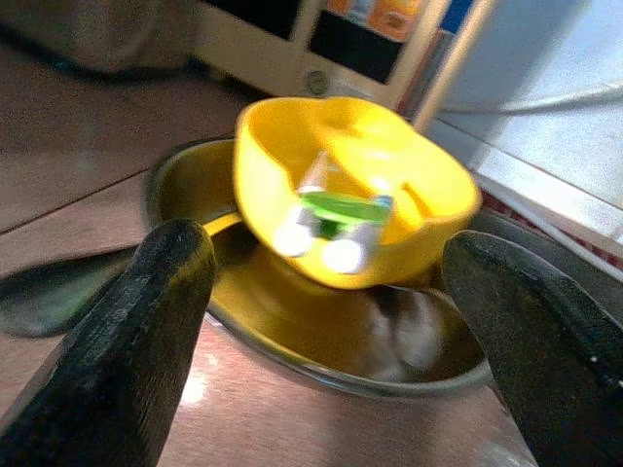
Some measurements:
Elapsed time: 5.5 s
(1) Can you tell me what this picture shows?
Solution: Two dark gripper fingers reach toward a shiny metal bowl with a yellow cup-like object and a small green and white item in it, on a brownish surface.
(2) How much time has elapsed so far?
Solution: 5.5 seconds have elapsed.
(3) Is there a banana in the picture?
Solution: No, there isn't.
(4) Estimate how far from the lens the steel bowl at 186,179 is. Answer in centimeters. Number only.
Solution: 17.0
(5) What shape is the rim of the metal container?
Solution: Its rim is round.
